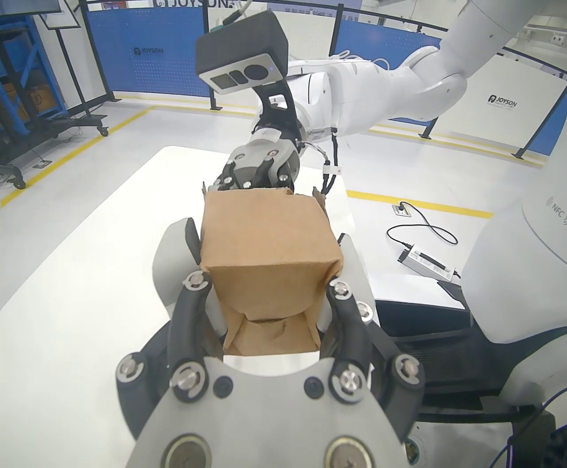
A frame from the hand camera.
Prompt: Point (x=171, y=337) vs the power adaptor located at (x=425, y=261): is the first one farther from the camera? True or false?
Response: false

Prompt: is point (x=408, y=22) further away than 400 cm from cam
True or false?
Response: false

